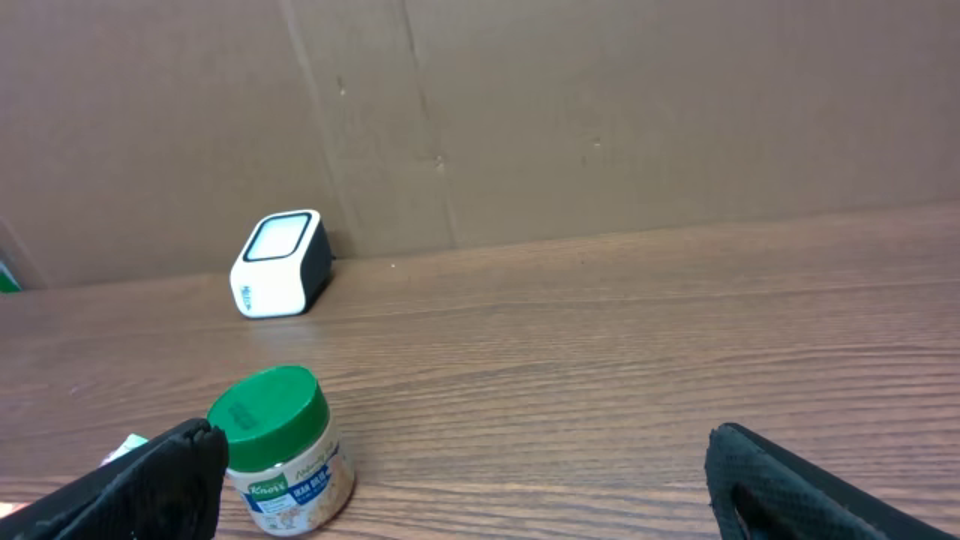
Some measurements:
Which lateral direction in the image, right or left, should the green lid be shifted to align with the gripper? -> right
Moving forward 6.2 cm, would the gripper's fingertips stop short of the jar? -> yes
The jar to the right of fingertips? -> no
